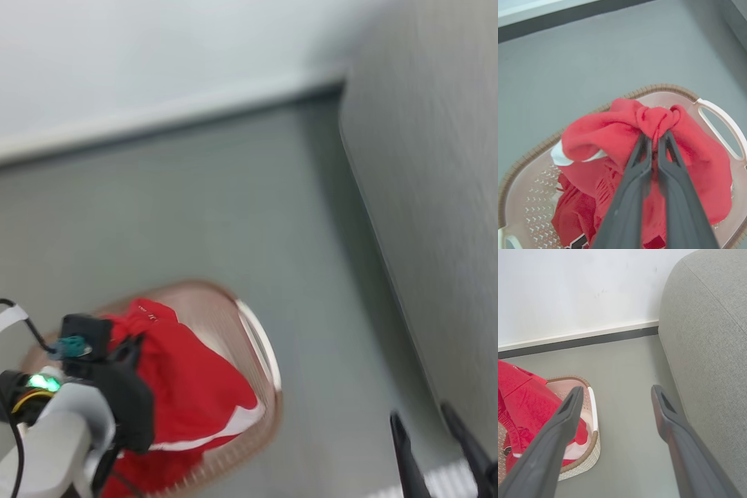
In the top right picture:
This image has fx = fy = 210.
Q: Find out if the floor at (508, 95) is farther than 9 inches from the camera
A: yes
Q: quick q: the basket at (658, 86) farther from cam than pixel (655, 46)?
A: no
Q: Compare the depth of pixel (521, 248) and pixel (642, 98); which is closer to the camera?
A: Pixel (521, 248) is closest.
Q: the depth at pixel (662, 19) (inches)?
A: It's about 20 inches away.
